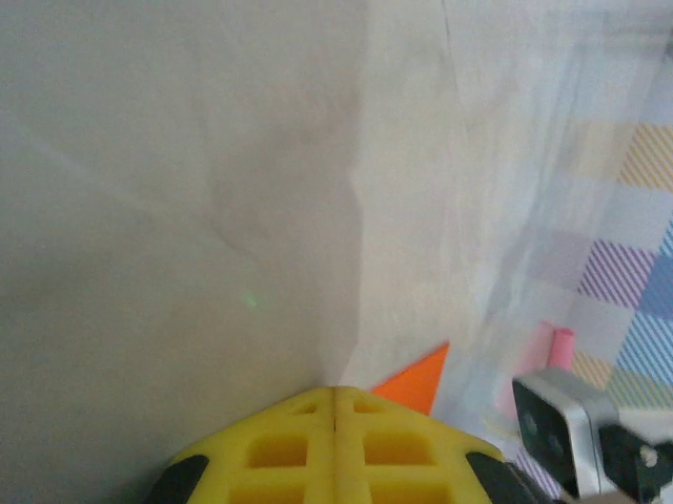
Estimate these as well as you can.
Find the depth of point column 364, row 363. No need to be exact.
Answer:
4 in
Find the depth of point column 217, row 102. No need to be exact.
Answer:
2 in
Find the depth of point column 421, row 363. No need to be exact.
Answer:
6 in
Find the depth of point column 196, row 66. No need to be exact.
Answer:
2 in
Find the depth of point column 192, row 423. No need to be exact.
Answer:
3 in
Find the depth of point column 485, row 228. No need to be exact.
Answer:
6 in
